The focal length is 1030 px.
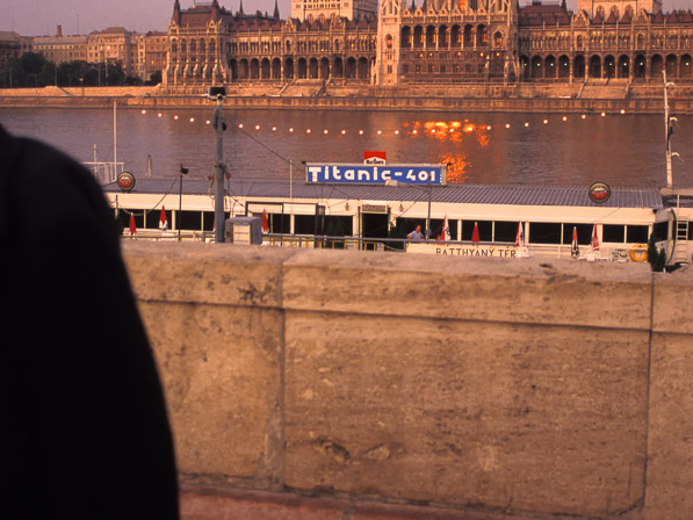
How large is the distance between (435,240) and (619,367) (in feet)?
35.0

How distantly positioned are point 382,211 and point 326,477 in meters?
11.5

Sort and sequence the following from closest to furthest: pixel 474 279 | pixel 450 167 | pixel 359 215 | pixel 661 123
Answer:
pixel 474 279 < pixel 359 215 < pixel 450 167 < pixel 661 123

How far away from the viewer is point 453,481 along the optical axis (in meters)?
2.38

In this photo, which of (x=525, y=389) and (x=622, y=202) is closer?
(x=525, y=389)

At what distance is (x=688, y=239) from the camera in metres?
14.0

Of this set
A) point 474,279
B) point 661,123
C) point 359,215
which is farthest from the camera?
point 661,123

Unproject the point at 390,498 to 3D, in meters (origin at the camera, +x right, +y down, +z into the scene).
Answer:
(0.10, 0.55, 2.41)

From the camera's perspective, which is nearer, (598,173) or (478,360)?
(478,360)

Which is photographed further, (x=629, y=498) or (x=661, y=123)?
(x=661, y=123)

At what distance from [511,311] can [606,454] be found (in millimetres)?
384

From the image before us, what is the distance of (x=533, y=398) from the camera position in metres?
2.31

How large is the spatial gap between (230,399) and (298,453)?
21cm

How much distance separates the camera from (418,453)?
2384 mm

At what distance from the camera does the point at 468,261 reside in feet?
7.78

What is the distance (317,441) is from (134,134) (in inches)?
2095

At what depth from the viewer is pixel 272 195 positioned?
1460 centimetres

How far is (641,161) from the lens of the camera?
38.1 m

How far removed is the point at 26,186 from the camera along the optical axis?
1.04 m

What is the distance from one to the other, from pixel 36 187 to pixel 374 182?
12328mm

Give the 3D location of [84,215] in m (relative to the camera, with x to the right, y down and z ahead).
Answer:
(-0.26, -0.04, 1.01)

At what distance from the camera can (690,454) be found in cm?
226

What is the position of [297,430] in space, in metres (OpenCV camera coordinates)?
(-0.12, 0.40, 2.45)
